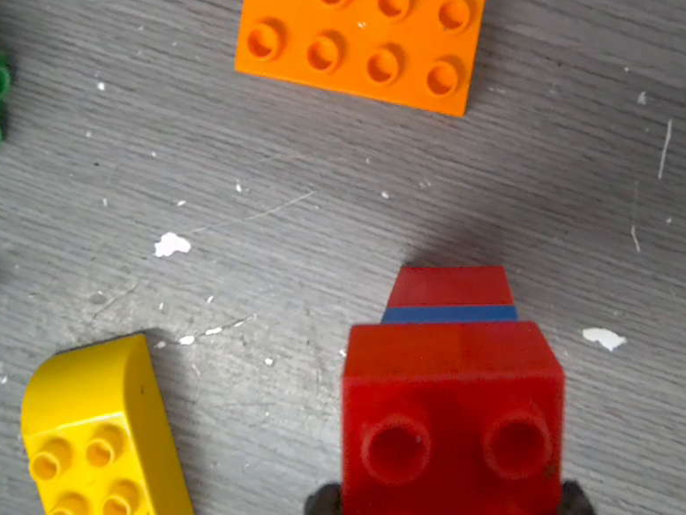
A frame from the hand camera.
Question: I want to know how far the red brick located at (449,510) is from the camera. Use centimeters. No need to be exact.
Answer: 9 cm

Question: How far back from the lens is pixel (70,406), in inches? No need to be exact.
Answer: 8 in

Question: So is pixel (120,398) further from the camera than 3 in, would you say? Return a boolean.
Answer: True

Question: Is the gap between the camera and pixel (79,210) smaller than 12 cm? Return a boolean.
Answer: False

